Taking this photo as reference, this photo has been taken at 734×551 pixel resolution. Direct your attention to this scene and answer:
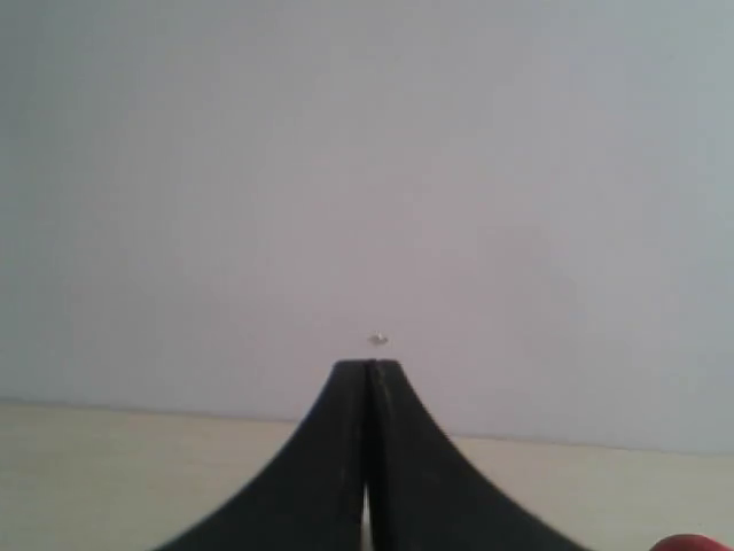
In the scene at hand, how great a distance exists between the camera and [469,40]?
25.57 inches

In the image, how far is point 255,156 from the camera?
64.8 centimetres

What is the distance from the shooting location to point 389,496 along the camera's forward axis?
7.2 cm

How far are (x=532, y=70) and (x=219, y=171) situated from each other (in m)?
0.383

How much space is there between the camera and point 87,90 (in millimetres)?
608

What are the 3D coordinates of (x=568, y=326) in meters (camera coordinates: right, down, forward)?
(0.271, 0.102, 0.757)

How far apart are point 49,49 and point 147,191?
170 millimetres

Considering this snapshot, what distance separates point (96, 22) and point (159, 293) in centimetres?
30.0

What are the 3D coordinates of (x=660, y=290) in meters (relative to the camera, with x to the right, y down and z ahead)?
(0.393, 0.055, 0.759)

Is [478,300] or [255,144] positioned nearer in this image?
[255,144]

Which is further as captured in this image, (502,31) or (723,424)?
(723,424)

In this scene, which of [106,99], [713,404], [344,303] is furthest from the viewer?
[713,404]

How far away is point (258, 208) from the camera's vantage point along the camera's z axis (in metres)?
0.663

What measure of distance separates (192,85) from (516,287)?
1.517 feet

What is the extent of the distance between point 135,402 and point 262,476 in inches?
27.29

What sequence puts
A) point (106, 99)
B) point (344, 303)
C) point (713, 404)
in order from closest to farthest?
point (106, 99) < point (344, 303) < point (713, 404)

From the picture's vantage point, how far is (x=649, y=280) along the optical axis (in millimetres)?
753

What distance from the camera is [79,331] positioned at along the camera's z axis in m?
0.667

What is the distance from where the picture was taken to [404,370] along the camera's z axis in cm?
74.1

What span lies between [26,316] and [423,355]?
477 millimetres

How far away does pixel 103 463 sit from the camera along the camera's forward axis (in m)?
0.580

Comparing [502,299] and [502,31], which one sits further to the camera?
[502,299]

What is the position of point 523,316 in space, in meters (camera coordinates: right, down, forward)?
(0.209, 0.087, 0.745)
